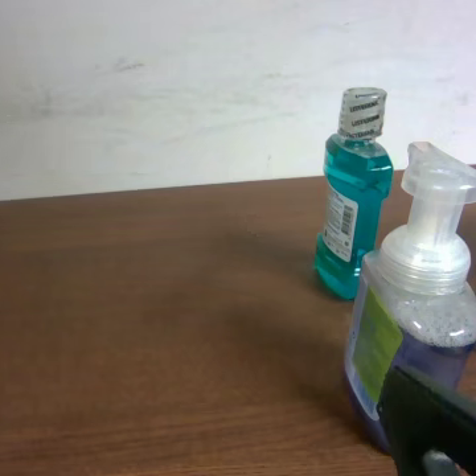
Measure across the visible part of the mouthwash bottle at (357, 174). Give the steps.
Physical size ≈ 17.9 cm
Endpoints: (346, 299), (366, 87)
Size in the image = √((366 − 346)² + (299 − 87)²) = 213 px
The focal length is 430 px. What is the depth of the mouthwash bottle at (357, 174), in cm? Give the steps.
Distance from the camera = focal length × physical size / size in the image = 430 × 17.9 / 213 = 36.1 cm
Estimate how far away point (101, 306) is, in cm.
40.2
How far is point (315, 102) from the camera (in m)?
0.585
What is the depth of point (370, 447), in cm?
26.2
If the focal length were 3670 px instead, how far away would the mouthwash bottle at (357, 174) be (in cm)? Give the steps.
Distance from the camera = focal length × physical size / size in the image = 3670 × 17.9 / 213 = 308.4 cm
